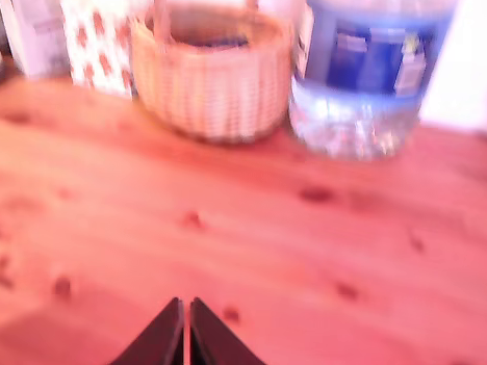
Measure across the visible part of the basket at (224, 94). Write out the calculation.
True size: about 19.2 cm
Edge pixels: (132, 52), (290, 52)
Size in the image = 290 - 132 = 158 px
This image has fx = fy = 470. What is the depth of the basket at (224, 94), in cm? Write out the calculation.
Depth = focal length * true size / size in the image = 470 * 19.2 / 158 = 57.1 cm
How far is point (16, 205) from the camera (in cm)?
50.4
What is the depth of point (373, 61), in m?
0.480
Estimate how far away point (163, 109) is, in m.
0.591
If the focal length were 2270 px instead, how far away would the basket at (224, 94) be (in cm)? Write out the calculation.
Depth = focal length * true size / size in the image = 2270 * 19.2 / 158 = 275.8 cm
